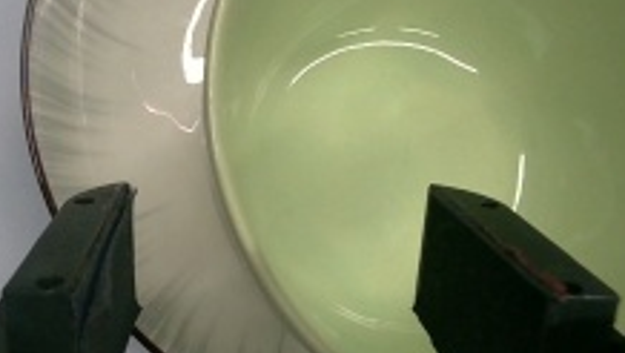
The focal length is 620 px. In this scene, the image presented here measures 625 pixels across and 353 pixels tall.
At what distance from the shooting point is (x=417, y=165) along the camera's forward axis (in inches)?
7.43

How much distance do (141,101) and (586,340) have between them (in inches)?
4.94

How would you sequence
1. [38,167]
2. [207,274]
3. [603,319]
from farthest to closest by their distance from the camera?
1. [207,274]
2. [38,167]
3. [603,319]

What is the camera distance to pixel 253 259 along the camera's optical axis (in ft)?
0.339

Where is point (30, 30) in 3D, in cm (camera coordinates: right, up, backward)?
(-6.7, 3.5, -14.0)

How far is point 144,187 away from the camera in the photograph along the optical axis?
0.524 ft

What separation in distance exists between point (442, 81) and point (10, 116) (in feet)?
0.413

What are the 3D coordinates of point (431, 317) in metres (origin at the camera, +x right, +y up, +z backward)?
(0.018, -0.022, -0.100)

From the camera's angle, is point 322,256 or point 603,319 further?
point 322,256

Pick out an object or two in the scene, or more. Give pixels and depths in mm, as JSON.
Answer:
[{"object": "green bowl", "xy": [503, 130], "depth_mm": 192}]

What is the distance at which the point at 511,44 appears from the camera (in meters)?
0.181

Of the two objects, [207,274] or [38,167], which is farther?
[207,274]

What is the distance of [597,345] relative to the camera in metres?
0.075

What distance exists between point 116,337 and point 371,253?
105 mm

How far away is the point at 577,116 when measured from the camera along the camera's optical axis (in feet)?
0.577

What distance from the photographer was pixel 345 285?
17.4 cm

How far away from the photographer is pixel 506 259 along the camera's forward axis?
81mm

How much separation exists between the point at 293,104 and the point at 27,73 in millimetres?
74
